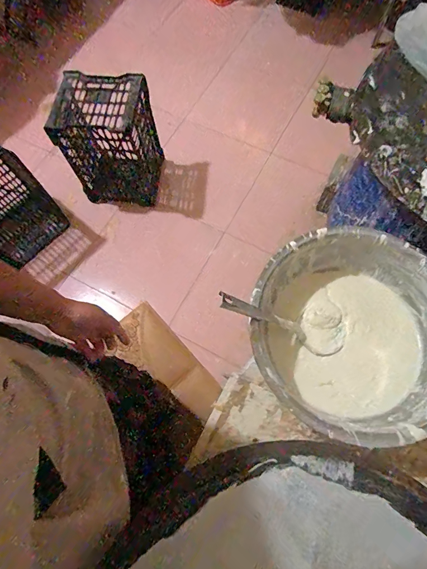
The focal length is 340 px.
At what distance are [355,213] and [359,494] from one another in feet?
2.137

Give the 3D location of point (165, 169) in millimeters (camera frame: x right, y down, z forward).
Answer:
(-213, -511, 1521)

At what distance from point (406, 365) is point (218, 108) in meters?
1.472

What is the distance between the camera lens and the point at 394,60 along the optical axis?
2.452ft

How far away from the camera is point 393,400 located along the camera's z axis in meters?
0.642

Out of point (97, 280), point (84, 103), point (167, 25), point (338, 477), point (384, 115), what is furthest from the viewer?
point (167, 25)

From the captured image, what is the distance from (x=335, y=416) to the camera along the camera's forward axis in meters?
0.653

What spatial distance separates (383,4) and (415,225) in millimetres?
1036

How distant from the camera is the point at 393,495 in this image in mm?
410

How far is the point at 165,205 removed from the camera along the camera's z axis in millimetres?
1477

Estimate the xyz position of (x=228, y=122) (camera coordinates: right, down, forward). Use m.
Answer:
(0.072, -0.788, 1.659)

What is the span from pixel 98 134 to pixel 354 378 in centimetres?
105.8

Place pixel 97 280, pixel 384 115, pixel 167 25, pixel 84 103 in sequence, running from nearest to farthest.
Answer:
pixel 384 115 → pixel 84 103 → pixel 97 280 → pixel 167 25

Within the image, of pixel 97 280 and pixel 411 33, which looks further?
pixel 97 280

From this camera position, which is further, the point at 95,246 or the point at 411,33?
the point at 95,246

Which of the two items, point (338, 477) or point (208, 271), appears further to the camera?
point (208, 271)

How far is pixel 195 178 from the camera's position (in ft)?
5.019

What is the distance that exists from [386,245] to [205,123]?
1287 millimetres

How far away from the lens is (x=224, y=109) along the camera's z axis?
1660 millimetres

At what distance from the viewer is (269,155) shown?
1.566 m

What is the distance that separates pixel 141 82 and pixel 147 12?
737 millimetres

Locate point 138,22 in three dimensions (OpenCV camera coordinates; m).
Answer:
(-0.355, -1.248, 1.625)

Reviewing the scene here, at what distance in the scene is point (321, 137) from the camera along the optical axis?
144.6 centimetres
